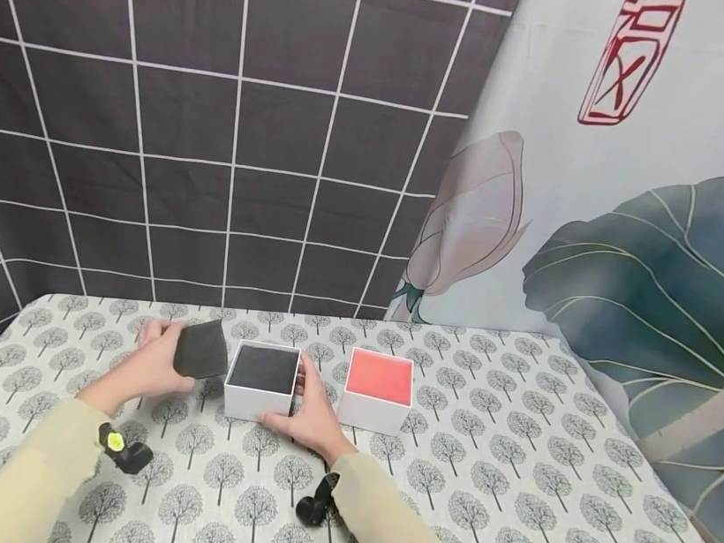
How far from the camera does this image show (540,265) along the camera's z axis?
0.774m

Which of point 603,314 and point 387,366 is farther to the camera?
point 603,314

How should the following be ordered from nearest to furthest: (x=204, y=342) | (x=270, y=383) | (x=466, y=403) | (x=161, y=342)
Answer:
1. (x=161, y=342)
2. (x=204, y=342)
3. (x=270, y=383)
4. (x=466, y=403)

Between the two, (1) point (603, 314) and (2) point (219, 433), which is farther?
(1) point (603, 314)

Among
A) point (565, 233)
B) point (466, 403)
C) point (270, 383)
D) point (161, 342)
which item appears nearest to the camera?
point (161, 342)

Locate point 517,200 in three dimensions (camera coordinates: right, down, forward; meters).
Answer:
(0.231, -0.120, 0.672)

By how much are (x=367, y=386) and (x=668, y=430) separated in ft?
1.462

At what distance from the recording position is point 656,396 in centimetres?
69.4

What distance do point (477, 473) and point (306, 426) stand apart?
0.811ft

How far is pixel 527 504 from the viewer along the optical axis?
566mm

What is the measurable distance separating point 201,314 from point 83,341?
19.1 cm

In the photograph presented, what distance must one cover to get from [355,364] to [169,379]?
0.254 meters

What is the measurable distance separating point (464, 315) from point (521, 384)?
158mm

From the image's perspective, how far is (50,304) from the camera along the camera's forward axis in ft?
2.121

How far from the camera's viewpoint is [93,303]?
2.199 ft

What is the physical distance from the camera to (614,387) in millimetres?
754

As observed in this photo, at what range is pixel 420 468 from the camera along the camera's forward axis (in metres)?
0.572

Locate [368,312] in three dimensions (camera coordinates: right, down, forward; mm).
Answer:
(11, 87, 788)

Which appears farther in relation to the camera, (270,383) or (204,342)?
(270,383)

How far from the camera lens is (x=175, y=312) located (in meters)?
0.700

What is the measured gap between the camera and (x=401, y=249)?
695 millimetres

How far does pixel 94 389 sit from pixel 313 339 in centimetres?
38.6

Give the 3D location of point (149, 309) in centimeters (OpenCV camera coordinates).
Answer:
(-37.8, 7.7, 69.3)
